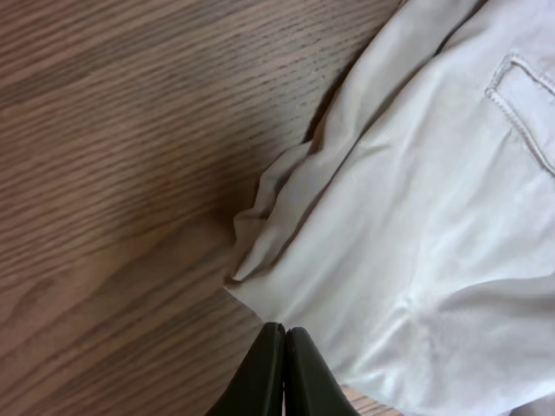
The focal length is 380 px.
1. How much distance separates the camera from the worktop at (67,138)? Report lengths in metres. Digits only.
0.185
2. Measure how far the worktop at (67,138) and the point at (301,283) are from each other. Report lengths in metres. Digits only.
0.133
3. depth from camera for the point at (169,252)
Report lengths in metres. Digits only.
0.197
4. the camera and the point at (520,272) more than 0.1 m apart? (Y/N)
Y
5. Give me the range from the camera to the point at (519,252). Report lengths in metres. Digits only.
0.167
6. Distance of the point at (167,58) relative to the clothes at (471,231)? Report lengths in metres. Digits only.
0.162
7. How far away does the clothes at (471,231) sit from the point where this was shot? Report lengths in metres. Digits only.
0.163
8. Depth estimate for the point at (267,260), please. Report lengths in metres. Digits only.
0.153
